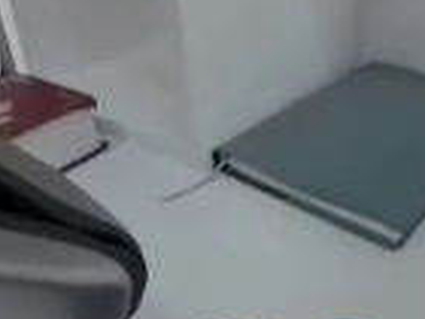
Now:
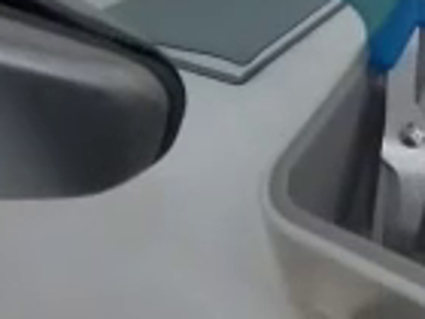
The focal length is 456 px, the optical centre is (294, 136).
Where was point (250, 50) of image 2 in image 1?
[404, 201]
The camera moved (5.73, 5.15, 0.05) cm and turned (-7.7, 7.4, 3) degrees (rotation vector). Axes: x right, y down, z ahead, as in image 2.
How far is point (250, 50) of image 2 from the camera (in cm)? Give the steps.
Same point in image 1: (404, 201)
Lens distortion: small
Corrected for the turn = (404, 201) rotated by (7.7, -7.4, -3) degrees = (344, 134)
Disparity in x = 344 - 250 = 94 px
Pixels from centre = 344 - 294 = 50 px
Depth = (focal length * move right - pixels from centre * move ahead) / disparity = (456 * 5.73 - 50 * 0.05) / 94 = (2612.88 - 2.5) / 94 = 2610.38 / 94 = 27.8 cm
